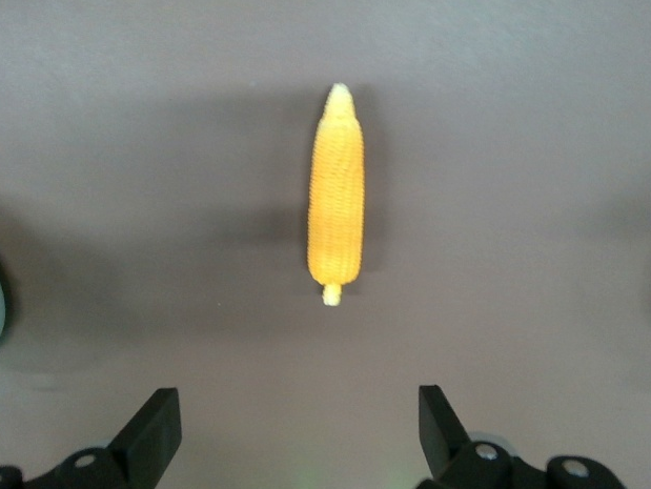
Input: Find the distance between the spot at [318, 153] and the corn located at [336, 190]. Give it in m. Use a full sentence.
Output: Measured in 3D, the distance from the spot at [318, 153] to the corn located at [336, 190] is 0.035m.
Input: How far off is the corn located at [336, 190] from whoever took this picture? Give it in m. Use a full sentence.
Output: The distance from the camera to the corn located at [336, 190] comes out to 0.346m.
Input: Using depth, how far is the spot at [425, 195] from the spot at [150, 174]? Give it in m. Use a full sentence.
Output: The vector from the spot at [425, 195] to the spot at [150, 174] has a length of 0.272m.
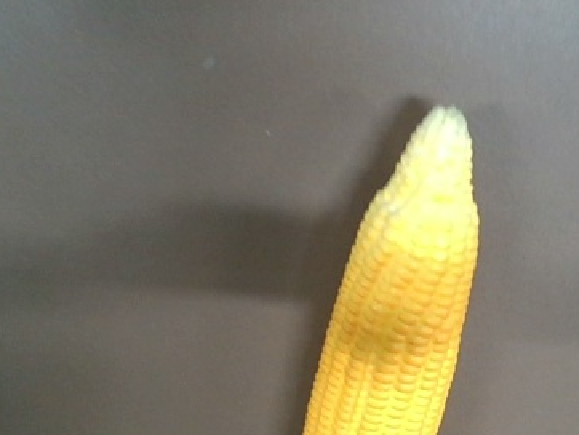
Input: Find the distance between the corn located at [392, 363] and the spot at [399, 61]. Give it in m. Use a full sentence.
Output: Measured in 3D, the distance from the corn located at [392, 363] to the spot at [399, 61] is 0.100m.
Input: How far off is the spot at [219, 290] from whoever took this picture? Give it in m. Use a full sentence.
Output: The distance from the camera to the spot at [219, 290] comes out to 0.246m.
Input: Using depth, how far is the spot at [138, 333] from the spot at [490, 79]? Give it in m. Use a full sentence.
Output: The vector from the spot at [138, 333] to the spot at [490, 79] has a length of 0.169m.
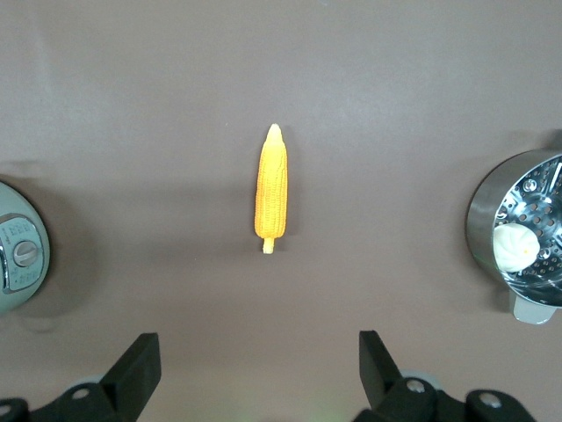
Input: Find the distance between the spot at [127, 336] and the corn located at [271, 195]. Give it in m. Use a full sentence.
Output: Measured in 3D, the distance from the spot at [127, 336] to the corn located at [271, 195] is 0.398m.
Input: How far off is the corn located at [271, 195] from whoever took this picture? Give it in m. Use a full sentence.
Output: The distance from the camera to the corn located at [271, 195] comes out to 0.527m.
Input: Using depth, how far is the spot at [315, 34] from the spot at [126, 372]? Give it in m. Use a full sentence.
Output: The vector from the spot at [315, 34] to the spot at [126, 372] has a length of 0.530m.
